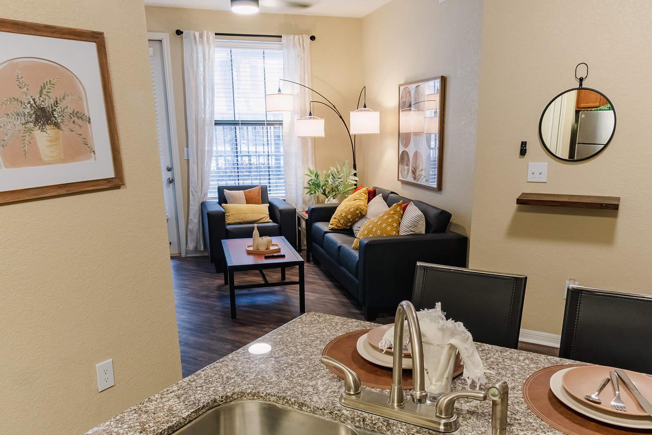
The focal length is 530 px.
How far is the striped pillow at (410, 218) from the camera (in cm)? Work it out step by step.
Opposite edges: (412, 202), (412, 234)
True size ≈ 25.3 cm
Size in pixels = 234 - 202 = 32 px
Depth = focal length · true size / size in pixels = 530 · 25.3 / 32 = 419.0 cm
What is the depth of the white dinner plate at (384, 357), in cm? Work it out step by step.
Opposite edges: (357, 342), (411, 368)
True size ≈ 15.8 cm
Size in pixels = √((411 - 357)² + (368 - 342)²) = 60 px
Depth = focal length · true size / size in pixels = 530 · 15.8 / 60 = 139.6 cm
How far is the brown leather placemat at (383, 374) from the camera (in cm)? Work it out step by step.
Opposite edges: (333, 339), (459, 375)
True size ≈ 34.2 cm
Size in pixels = √((459 - 333)² + (375 - 339)²) = 131 px
Depth = focal length · true size / size in pixels = 530 · 34.2 / 131 = 138.4 cm
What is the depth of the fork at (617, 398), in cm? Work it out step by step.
Opposite edges: (611, 370), (621, 411)
True size ≈ 8.9 cm
Size in pixels = √((621 - 611)² + (411 - 370)²) = 42 px
Depth = focal length · true size / size in pixels = 530 · 8.9 / 42 = 112.3 cm
